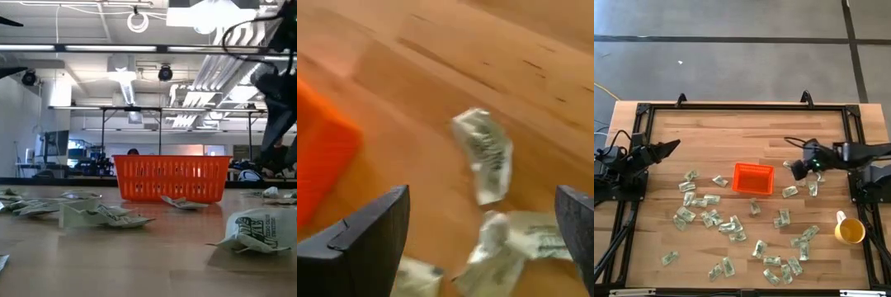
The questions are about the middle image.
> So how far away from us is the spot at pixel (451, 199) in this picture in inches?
The camera is 7.1 inches from the spot at pixel (451, 199).
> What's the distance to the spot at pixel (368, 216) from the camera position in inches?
3.1 inches or so.
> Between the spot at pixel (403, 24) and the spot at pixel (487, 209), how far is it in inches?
The distance is about 6.0 inches.
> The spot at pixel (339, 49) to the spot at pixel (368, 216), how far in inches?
I get 7.6 inches.
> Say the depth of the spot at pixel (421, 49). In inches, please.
Depth: 7.9 inches.
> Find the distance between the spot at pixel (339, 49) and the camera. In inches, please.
The camera is 9.0 inches from the spot at pixel (339, 49).
